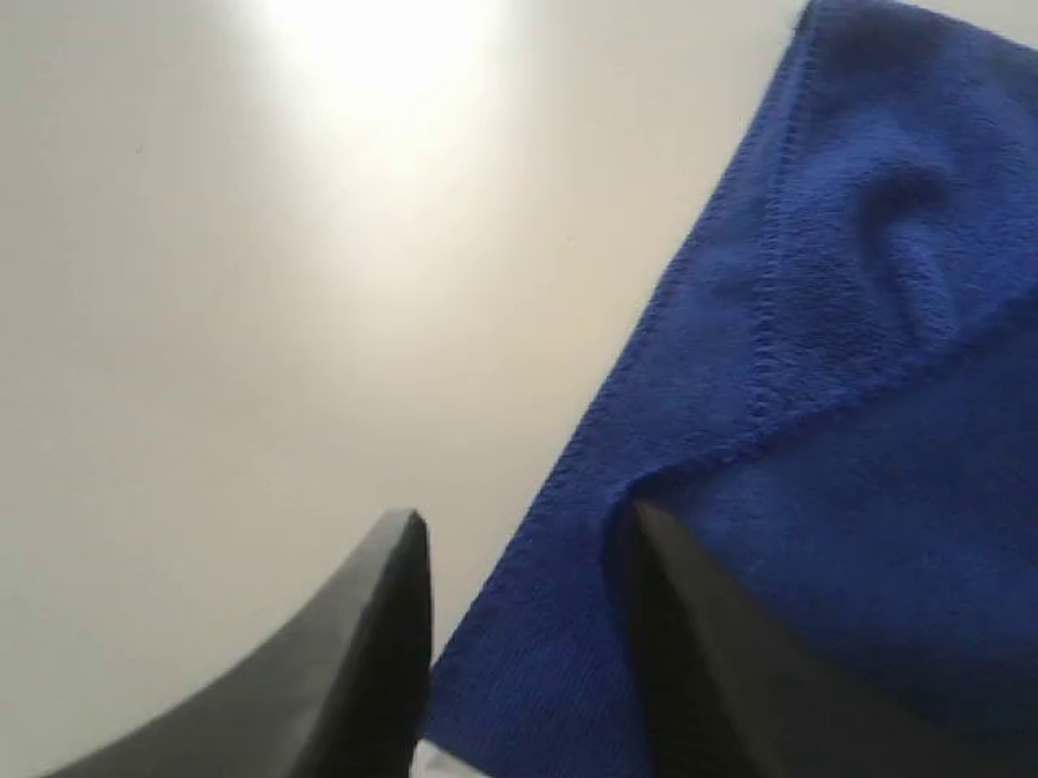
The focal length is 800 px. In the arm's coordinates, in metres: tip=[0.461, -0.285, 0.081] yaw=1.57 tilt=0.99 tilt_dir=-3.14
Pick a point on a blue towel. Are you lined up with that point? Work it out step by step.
Blue towel: at (819, 393)
Going straight down, the gripper lands at: (524, 672)
Gap right in the image: about 0.075 m
Gap up in the image: about 0.067 m
Image right, in the arm's axes = (cos(yaw), sin(yaw)) = (cos(1.57), sin(1.57)) = (0.001, 1.000)
Image up, in the arm's axes = (-sin(yaw), cos(yaw)) = (-1.000, 0.001)
Move = gap right * image right + gap up * image up = 0.075 * (0.001, 1.000) + 0.067 * (-1.000, 0.001) = (-0.067, 0.075) m
New position = tip + move = (0.461, -0.285) + (-0.067, 0.075) = (0.394, -0.210) m
Length of the move = sqrt((-0.067)^2 + 0.075^2) = 0.101 m
Lined up (within 0.02 m)? 0.101 >= 0.02, so no
